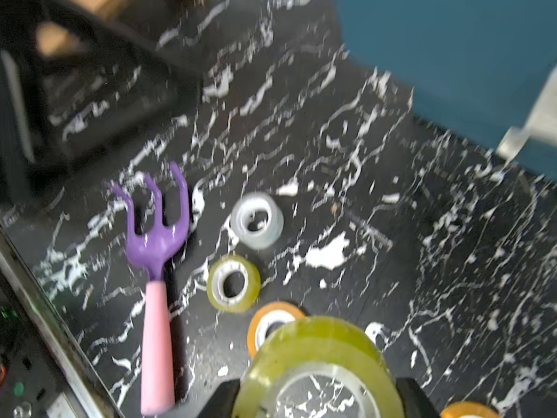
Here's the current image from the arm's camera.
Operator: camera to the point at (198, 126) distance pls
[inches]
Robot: 15.1in
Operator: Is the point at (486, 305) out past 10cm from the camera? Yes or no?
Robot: yes
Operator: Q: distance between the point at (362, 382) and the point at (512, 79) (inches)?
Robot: 4.3in
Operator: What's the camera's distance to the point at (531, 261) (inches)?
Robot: 8.9in
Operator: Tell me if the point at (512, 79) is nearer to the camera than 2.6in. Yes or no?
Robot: no
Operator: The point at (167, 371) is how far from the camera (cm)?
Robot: 28.1cm
